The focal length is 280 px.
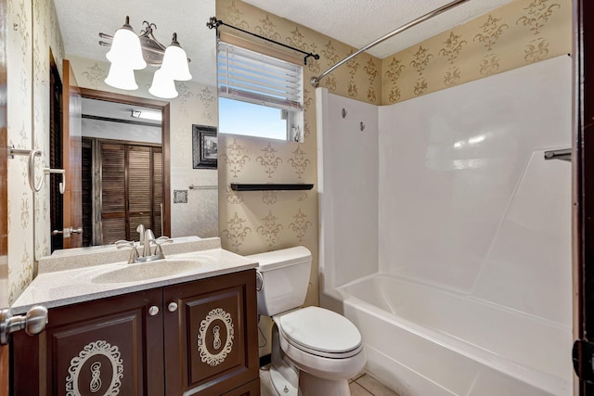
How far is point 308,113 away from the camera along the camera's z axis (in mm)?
2109

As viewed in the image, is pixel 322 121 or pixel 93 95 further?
pixel 322 121

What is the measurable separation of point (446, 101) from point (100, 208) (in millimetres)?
2378

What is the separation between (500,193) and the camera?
1883 mm

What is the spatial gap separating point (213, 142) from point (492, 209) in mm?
1907

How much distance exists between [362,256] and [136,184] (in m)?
1.80

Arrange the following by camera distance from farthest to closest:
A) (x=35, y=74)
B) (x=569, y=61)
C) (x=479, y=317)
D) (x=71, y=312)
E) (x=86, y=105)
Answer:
(x=479, y=317) → (x=569, y=61) → (x=86, y=105) → (x=35, y=74) → (x=71, y=312)

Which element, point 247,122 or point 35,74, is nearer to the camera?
point 35,74

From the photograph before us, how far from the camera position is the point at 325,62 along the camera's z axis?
221 cm

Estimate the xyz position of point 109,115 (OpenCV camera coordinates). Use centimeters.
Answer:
(-93, -41, 139)

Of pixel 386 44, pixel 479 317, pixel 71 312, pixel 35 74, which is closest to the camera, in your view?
pixel 71 312

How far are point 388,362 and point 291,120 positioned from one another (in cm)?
174

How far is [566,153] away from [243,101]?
187cm

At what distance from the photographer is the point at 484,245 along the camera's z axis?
195 centimetres

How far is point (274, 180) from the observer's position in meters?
1.96

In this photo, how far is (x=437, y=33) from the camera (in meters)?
2.20

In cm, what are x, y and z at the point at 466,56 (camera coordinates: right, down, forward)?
(125, -105, 206)

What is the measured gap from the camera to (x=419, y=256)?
2.31m

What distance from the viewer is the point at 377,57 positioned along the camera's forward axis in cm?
257

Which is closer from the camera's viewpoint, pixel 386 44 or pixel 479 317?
pixel 479 317

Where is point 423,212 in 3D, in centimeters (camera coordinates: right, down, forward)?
(104, 12, 229)

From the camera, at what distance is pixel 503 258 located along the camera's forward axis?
6.11 feet

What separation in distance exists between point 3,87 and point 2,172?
0.18 m
